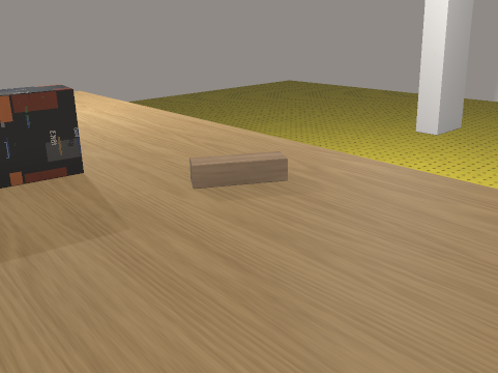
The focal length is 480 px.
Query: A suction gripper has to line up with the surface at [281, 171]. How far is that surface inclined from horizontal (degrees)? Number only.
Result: 90
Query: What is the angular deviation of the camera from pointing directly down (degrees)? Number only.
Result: 71
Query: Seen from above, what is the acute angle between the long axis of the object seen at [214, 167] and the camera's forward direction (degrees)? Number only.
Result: 80
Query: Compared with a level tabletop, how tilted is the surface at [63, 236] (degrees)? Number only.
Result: 0
